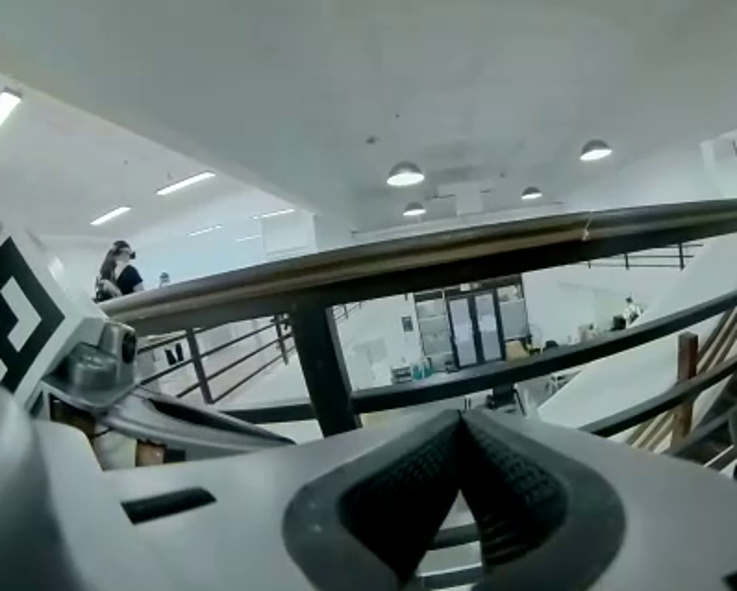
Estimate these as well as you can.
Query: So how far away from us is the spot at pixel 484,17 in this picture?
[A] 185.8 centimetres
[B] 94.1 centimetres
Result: A
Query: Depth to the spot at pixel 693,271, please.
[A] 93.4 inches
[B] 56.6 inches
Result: B
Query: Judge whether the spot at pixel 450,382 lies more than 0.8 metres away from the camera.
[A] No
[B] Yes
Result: A
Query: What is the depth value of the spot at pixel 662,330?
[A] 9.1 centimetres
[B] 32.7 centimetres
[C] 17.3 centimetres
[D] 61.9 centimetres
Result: B
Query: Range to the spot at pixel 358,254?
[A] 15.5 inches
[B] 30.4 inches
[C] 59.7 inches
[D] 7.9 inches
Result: A
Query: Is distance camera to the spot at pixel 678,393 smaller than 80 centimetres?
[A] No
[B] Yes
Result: B
